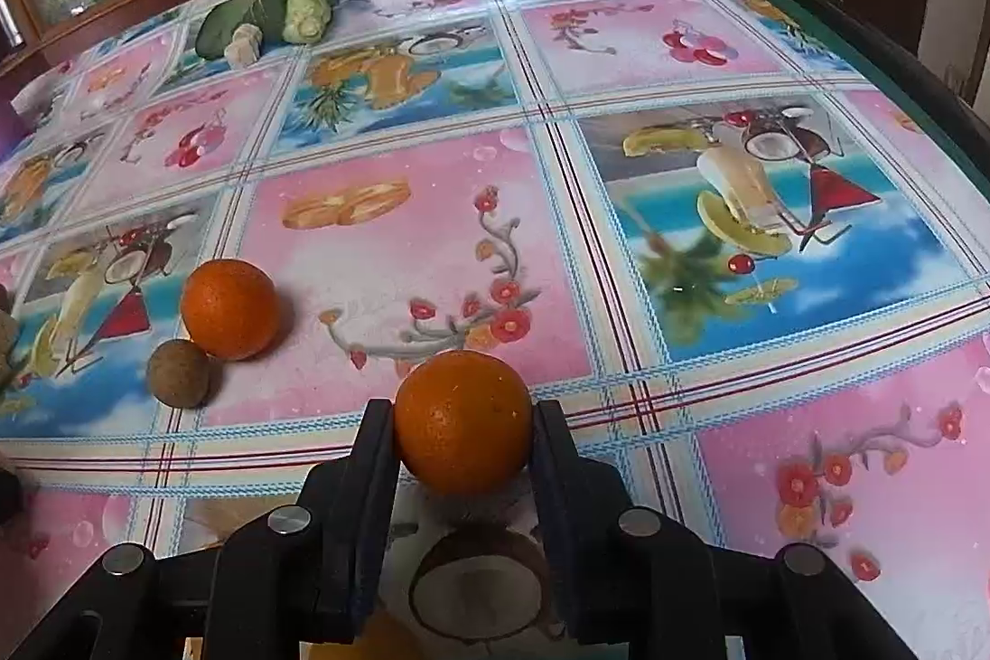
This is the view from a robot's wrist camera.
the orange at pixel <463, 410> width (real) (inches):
1.1
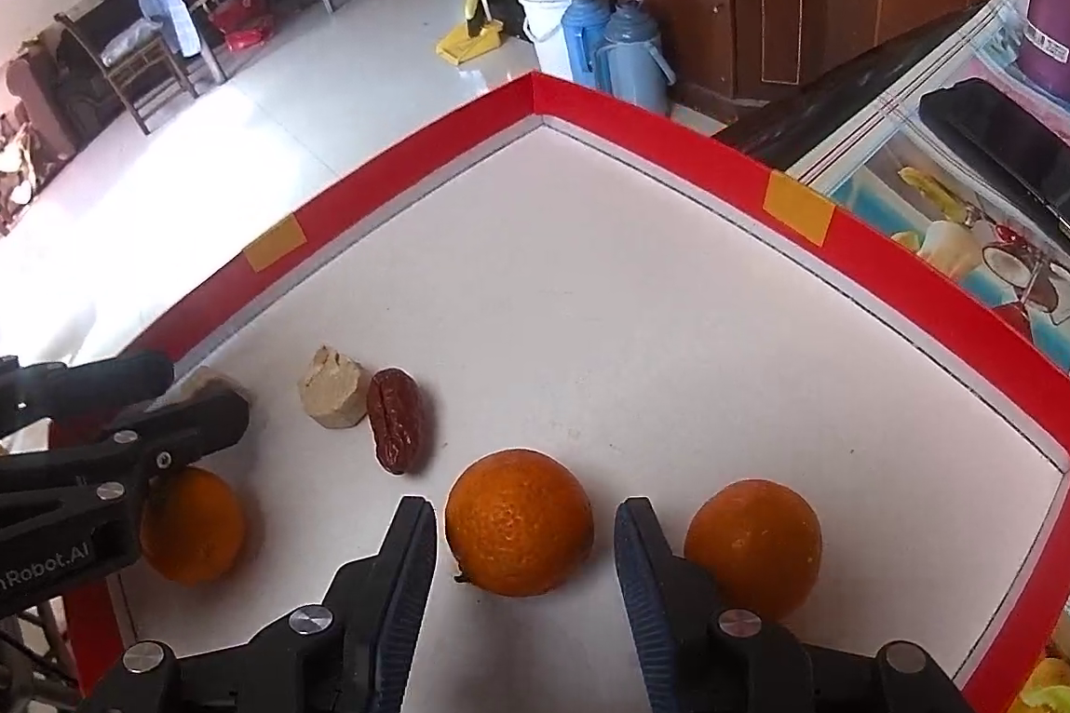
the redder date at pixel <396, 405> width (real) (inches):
0.6
